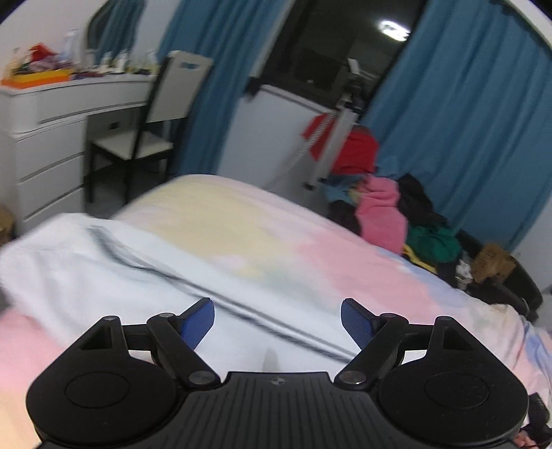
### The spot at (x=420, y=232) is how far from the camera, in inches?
Around 49 inches

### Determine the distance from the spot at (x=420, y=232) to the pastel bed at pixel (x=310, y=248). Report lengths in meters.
Around 0.97 meters

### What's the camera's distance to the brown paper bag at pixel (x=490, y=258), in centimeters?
Around 129 centimeters

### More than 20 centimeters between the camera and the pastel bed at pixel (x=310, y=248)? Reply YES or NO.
YES

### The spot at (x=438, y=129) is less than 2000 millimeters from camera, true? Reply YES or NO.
YES

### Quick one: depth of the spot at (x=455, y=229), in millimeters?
Around 1514 millimeters

